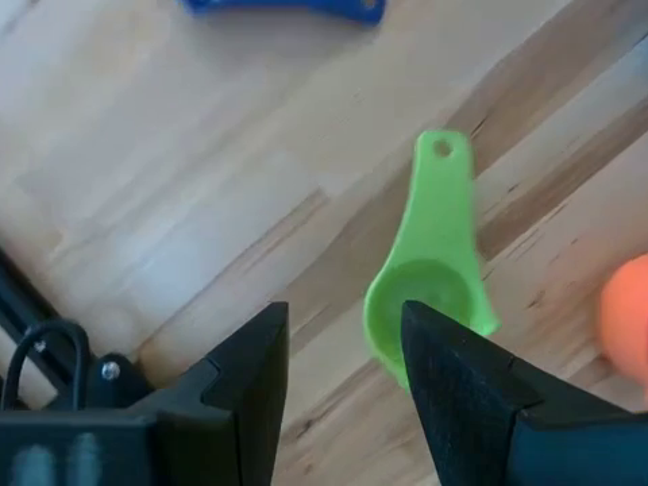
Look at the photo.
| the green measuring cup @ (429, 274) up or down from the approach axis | down |
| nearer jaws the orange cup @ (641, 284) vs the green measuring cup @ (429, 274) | the green measuring cup |
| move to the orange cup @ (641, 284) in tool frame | 0.166 m to the right, 0.042 m down, 0.114 m forward |
